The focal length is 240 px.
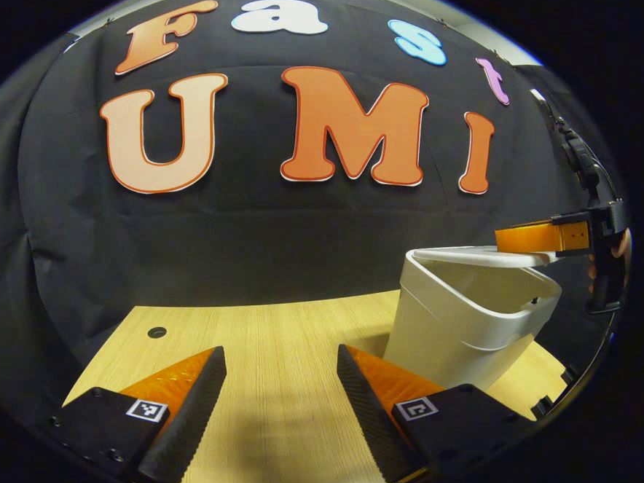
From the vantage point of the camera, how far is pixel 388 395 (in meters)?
0.088

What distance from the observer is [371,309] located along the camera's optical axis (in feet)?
2.038

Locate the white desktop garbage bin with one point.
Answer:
[469,319]

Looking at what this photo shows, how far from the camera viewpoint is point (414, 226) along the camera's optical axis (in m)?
0.649

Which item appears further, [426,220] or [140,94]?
[426,220]

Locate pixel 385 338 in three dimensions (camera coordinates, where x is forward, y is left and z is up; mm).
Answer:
(493, -157, -252)

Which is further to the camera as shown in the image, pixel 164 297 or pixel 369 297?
pixel 369 297

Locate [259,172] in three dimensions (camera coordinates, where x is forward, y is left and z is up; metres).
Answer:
(0.478, 0.131, 0.174)

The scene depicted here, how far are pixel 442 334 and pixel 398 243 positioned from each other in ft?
1.530

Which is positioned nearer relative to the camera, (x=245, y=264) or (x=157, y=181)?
(x=157, y=181)

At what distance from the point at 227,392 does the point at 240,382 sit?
3.6 centimetres

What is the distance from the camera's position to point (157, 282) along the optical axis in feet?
1.668

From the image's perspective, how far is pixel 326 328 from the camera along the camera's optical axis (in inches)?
20.86

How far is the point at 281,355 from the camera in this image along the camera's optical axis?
419 mm

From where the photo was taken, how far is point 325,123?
47.0cm

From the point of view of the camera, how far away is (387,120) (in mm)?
505

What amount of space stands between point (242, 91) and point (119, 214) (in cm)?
44.6

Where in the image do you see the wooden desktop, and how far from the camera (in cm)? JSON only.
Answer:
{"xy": [266, 334], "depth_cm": 48.4}

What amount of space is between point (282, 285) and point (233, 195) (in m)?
0.298

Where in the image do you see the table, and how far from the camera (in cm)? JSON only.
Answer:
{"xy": [266, 406], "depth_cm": 28.2}
